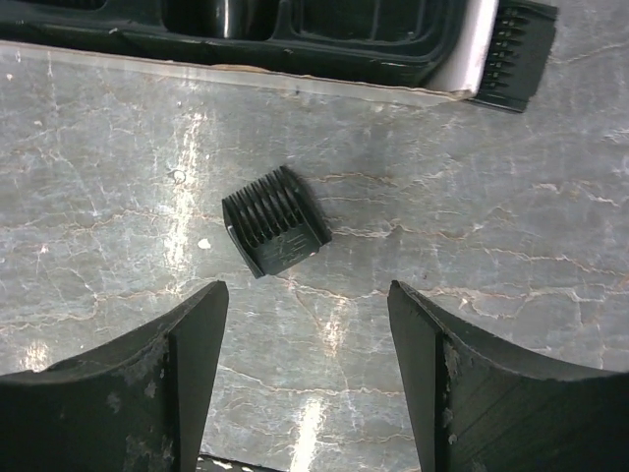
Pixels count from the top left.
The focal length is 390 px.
Prompt: distance from camera to the loose comb at (276,222)?
Response: 207mm.

Prompt: Depth of point (299,336) from the viewer?
Response: 238mm.

Prompt: How far away does point (248,182) sit from the point where this was shot?
Response: 215mm.

Prompt: From the camera, how far is point (126,85)?
Response: 204mm.

